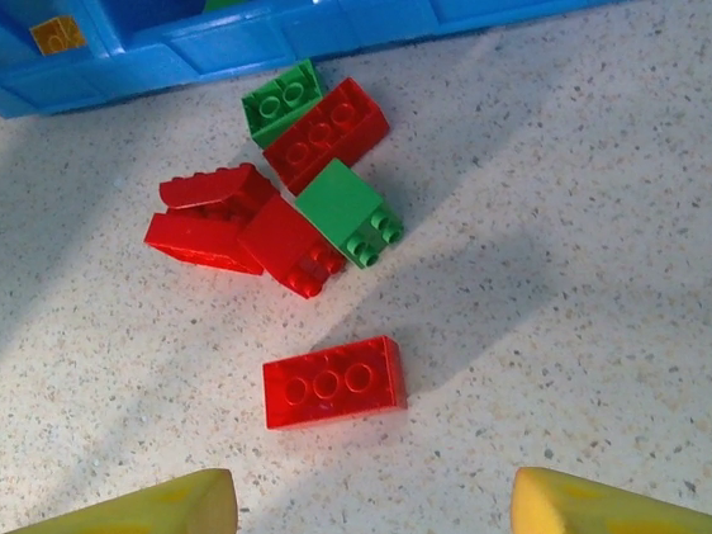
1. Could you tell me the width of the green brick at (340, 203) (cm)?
3.1 cm
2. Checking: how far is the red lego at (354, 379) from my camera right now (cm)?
22.3 cm
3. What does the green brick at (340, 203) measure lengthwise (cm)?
4.8 cm
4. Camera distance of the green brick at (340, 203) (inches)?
9.3 in
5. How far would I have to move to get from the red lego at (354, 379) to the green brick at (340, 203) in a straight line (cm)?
8.3 cm
